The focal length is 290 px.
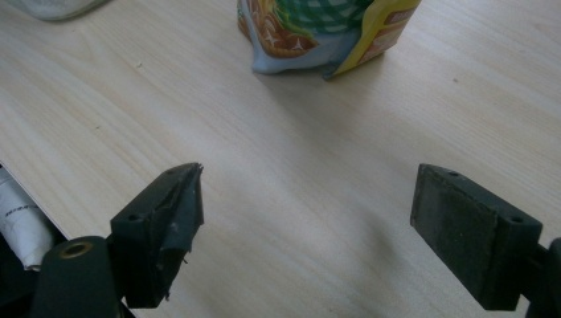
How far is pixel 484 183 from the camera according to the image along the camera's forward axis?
0.134m

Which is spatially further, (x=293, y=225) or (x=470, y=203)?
(x=293, y=225)

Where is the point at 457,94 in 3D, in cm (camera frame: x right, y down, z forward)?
(9.7, -3.5, 15.7)

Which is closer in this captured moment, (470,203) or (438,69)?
(470,203)

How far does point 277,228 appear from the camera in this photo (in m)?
0.122

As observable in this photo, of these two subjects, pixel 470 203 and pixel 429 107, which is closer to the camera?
pixel 470 203

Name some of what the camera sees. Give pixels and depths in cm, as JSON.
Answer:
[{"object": "pouch", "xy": [318, 33], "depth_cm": 12.7}]

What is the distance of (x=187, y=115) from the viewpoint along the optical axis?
14.7cm

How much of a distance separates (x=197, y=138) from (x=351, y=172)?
2.98 inches

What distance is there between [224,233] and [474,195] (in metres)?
0.090

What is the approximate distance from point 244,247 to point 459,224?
79mm

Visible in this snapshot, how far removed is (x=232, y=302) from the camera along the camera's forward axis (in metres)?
0.110

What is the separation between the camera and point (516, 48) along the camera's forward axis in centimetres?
17.2

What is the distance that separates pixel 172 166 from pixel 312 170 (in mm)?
66

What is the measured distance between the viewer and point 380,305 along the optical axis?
0.362 feet

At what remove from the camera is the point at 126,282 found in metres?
0.060

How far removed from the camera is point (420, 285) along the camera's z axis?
114mm

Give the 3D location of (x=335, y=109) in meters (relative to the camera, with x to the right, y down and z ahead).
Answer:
(0.029, -0.026, 0.150)
